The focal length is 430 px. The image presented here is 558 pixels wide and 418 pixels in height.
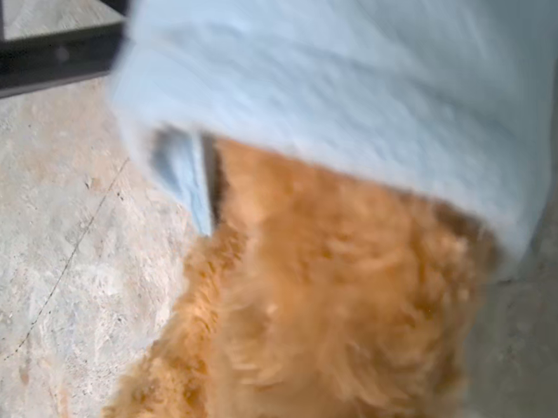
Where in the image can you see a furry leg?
[330,358]

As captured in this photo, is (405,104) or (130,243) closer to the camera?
(405,104)

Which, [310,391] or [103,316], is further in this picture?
[103,316]

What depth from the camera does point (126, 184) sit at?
0.241m

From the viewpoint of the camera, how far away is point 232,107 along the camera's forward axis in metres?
0.067

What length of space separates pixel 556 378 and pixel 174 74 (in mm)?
137

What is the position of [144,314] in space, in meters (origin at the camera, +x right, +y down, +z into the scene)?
(-0.069, 0.052, 0.224)

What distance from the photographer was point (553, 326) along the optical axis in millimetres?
129

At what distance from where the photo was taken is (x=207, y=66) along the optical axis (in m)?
0.069

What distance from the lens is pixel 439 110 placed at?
0.216 feet

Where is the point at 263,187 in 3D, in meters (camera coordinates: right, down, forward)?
(-0.002, -0.003, 0.080)

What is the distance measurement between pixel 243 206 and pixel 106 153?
192 mm

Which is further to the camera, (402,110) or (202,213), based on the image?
(202,213)

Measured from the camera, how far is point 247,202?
83 millimetres

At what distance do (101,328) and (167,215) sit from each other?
0.074 meters

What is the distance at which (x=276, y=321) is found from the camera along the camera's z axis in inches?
3.04

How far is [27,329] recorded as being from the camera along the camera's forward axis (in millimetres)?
275

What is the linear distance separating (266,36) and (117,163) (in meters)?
0.198
